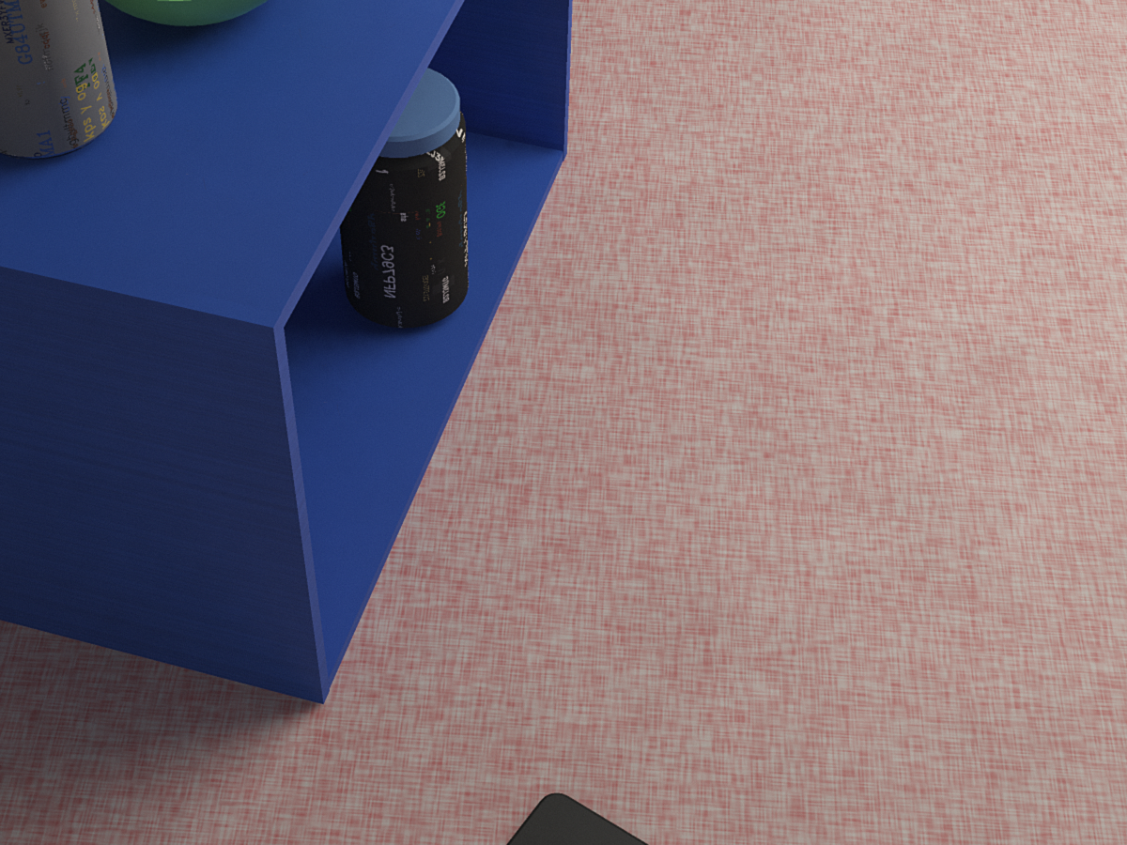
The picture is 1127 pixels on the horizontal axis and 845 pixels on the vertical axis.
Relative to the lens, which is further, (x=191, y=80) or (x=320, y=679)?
(x=320, y=679)

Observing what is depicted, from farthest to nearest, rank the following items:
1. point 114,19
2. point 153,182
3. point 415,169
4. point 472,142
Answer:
point 472,142
point 415,169
point 114,19
point 153,182

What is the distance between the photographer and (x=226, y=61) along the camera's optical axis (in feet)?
2.741

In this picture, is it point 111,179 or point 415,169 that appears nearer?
point 111,179

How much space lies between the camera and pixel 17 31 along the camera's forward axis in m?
0.731

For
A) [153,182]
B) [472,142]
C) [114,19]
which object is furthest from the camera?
[472,142]

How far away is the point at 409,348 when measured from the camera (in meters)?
1.084

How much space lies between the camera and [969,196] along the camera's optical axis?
1.206 meters

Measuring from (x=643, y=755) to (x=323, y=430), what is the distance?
27.6cm

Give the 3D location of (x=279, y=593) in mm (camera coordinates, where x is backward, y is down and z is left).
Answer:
(-859, 82, 137)

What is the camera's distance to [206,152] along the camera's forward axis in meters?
0.791

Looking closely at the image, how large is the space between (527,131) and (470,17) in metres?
0.093

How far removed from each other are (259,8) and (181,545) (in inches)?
10.30

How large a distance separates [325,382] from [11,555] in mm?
230

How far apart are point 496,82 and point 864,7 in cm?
32.8

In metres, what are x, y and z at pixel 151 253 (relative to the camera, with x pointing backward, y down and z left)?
(-0.747, -0.071, 0.172)

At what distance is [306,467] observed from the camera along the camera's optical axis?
3.343ft

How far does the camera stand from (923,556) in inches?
39.33

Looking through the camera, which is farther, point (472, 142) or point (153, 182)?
point (472, 142)

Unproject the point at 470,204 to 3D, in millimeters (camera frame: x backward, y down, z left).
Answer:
(-1174, -143, 61)

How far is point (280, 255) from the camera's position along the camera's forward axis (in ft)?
2.454

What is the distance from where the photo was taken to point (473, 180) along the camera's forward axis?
1189 millimetres

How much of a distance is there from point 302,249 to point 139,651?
0.290 metres
